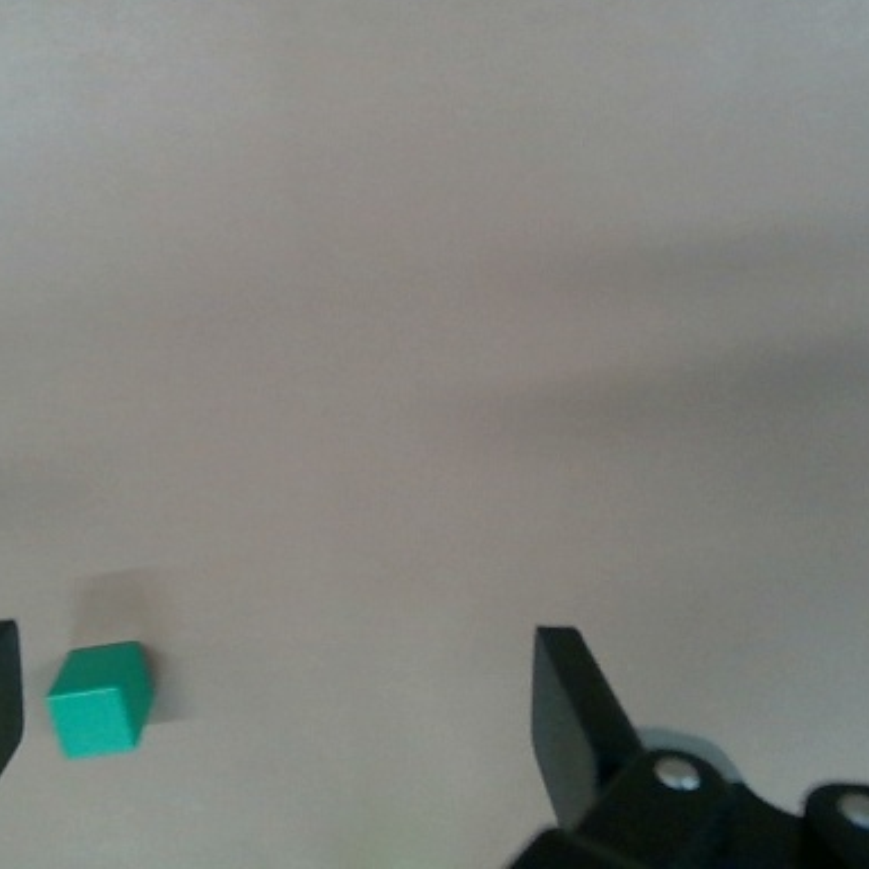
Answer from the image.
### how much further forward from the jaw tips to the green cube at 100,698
approximately 14.4in

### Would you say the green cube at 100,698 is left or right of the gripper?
left

